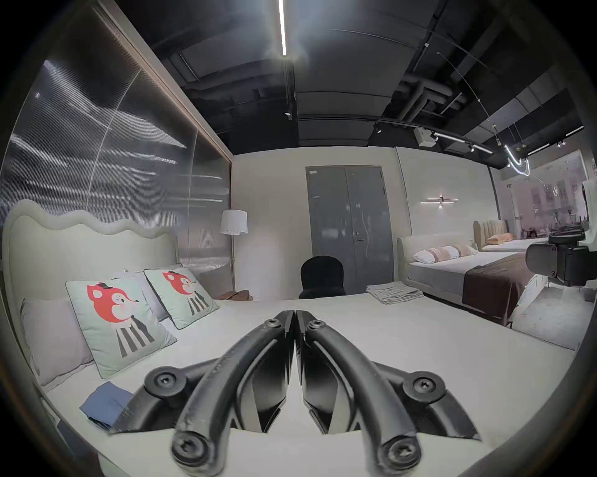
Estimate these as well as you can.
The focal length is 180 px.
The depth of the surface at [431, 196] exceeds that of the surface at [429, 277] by 0.89 m.
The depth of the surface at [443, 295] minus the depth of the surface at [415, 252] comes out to -0.97 m.
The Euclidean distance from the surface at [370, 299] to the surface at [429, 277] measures 1.54 m.
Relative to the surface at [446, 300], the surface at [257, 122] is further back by 1.45 m.
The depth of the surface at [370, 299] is 1.10 m.
